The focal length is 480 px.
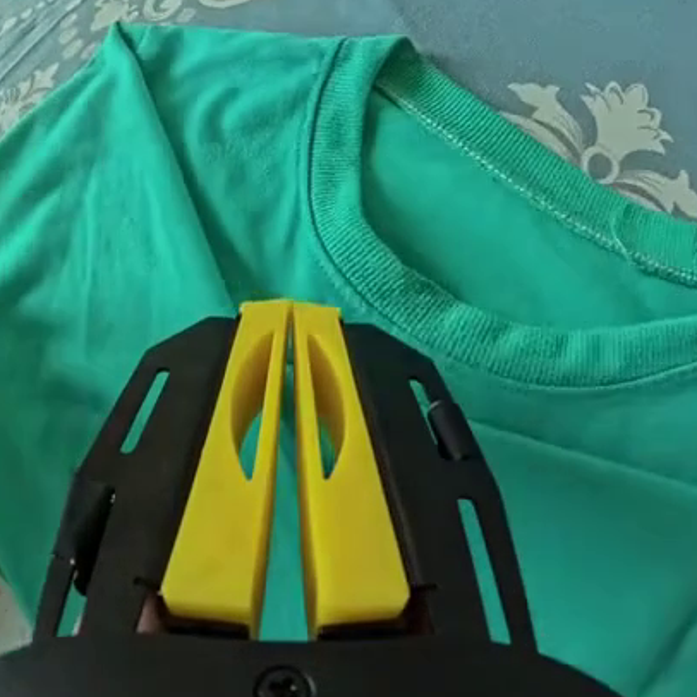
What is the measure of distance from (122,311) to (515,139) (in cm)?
29.3

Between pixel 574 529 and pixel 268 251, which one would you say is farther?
pixel 268 251

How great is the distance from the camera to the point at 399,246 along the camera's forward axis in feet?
0.969

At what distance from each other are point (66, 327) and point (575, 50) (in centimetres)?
44.5

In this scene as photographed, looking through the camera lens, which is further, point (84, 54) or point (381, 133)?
point (84, 54)

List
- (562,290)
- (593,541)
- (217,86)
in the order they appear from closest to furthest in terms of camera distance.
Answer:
(593,541) < (562,290) < (217,86)

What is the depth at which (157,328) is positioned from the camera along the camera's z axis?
0.959ft

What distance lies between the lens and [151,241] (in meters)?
0.311

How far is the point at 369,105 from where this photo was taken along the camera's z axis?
0.316 meters

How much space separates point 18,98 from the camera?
38.2 cm

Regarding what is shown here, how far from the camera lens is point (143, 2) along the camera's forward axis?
15.41 inches

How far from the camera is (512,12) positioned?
33.0 cm

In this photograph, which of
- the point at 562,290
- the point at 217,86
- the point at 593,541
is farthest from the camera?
the point at 217,86

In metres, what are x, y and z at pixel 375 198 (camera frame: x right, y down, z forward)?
(0.019, -0.097, 0.304)

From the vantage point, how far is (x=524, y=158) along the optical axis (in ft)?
0.973

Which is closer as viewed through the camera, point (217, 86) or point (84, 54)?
point (217, 86)

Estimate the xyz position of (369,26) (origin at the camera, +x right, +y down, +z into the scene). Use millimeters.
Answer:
(24, -261, 340)

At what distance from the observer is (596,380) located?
262 millimetres

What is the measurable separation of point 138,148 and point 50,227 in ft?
0.313

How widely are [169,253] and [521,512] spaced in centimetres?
27.2

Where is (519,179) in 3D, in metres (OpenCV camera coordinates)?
(0.114, -0.108, 0.294)

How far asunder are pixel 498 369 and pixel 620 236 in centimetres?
12.3

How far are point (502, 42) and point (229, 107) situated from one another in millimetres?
223
